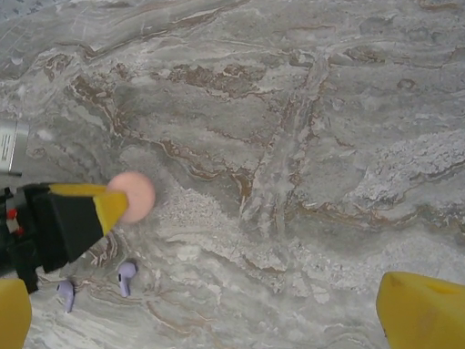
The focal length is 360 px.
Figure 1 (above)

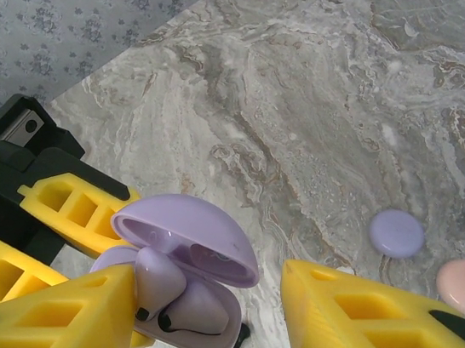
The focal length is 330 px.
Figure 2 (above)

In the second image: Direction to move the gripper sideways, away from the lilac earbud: right.
